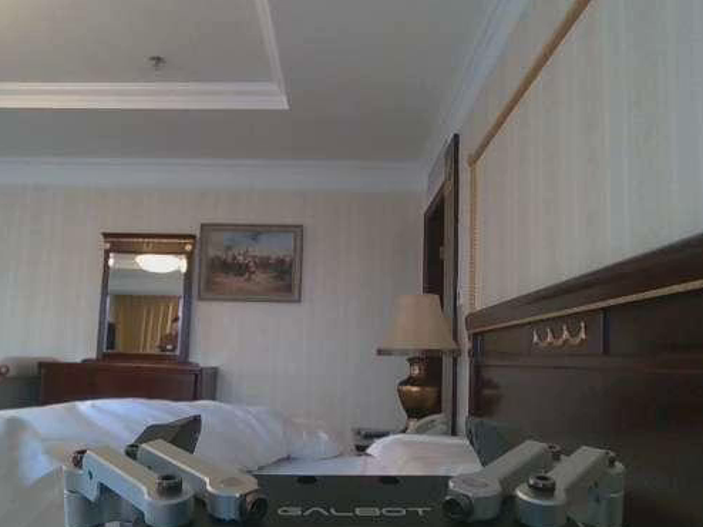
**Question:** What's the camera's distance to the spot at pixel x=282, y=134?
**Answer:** It's 3.74 meters away.

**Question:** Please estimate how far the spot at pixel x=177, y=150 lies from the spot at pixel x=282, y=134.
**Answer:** Roughly 0.83 meters.

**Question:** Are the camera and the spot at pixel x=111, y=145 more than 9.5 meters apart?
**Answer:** no

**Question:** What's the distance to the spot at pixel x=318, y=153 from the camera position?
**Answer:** Estimated at 4.06 meters.

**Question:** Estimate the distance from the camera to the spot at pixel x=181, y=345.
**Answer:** The spot at pixel x=181, y=345 sits about 3.97 meters away.

